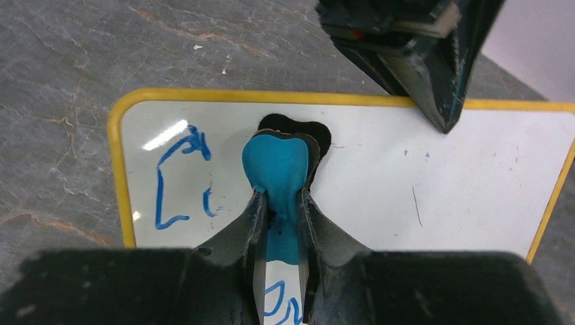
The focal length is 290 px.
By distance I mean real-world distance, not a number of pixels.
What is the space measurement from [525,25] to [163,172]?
0.534 metres

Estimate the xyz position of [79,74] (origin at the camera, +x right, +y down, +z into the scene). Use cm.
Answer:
(-22.1, -9.6, 31.0)

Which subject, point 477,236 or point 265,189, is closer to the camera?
point 265,189

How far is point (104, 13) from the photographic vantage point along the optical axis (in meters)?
0.347

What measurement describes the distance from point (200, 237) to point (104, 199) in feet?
0.499

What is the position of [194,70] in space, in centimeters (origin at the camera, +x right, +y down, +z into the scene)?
(-10.7, -10.8, 34.0)

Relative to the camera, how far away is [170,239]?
0.542 ft

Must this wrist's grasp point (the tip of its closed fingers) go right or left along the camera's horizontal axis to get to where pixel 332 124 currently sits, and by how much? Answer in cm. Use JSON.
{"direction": "right", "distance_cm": 2.7}

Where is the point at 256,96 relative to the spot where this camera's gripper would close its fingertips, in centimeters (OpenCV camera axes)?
(-1.3, -5.1, 0.1)

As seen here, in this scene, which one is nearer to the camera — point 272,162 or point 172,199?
point 272,162

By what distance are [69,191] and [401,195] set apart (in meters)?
0.280

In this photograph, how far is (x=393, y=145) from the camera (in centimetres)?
17.5

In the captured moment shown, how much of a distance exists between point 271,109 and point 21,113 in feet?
0.923

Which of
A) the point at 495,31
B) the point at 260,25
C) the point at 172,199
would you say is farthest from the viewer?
the point at 495,31

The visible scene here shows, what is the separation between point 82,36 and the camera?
1.080 feet

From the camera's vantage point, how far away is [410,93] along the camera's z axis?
0.152m

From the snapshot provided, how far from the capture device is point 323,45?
1.303 feet

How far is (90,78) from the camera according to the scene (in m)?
0.311

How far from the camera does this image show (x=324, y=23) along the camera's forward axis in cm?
14.5

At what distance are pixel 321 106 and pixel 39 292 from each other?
0.466 ft

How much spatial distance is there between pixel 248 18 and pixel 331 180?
1.004 feet

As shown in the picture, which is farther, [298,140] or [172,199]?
[172,199]

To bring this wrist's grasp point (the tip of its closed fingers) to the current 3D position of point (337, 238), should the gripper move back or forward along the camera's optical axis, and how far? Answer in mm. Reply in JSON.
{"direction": "back", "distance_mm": 63}

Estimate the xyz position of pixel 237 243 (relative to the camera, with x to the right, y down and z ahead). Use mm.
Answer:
(-13, 22, 82)

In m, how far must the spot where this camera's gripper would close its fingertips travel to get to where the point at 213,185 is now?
0.040

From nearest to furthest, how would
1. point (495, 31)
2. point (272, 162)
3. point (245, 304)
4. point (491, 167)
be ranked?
point (245, 304)
point (272, 162)
point (491, 167)
point (495, 31)

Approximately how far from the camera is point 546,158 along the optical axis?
20.5 centimetres
